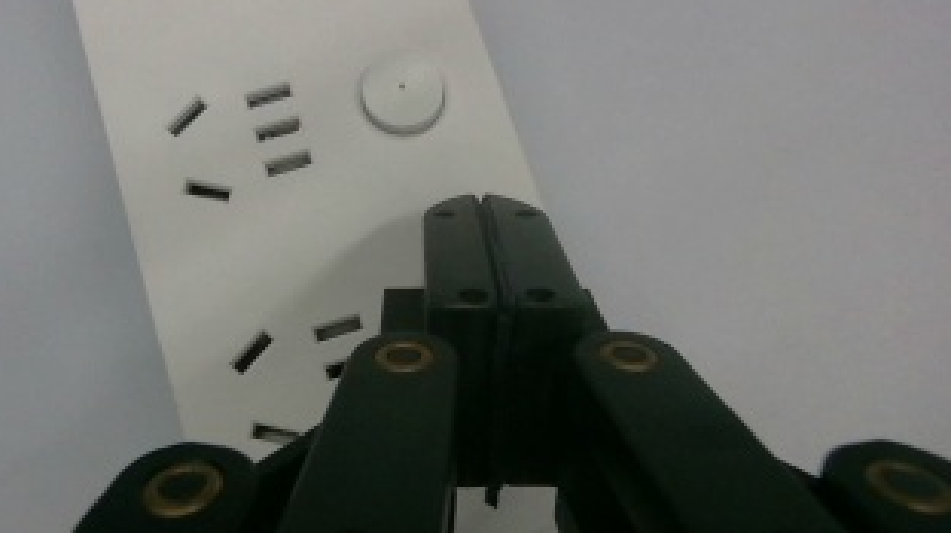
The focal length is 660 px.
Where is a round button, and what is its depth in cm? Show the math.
Pixel: (400, 92)
Edges: (361, 95), (443, 95)
Size in pixels = 443 - 361 = 82 px
Actual size ~ 1.4 cm
Distance = focal length * actual size / size in pixels = 660 * 1.4 / 82 = 11.3 cm
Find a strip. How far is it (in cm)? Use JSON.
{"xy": [245, 117], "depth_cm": 11.7}
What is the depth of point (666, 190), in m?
0.147
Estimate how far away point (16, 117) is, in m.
0.147
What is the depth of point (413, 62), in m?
0.118
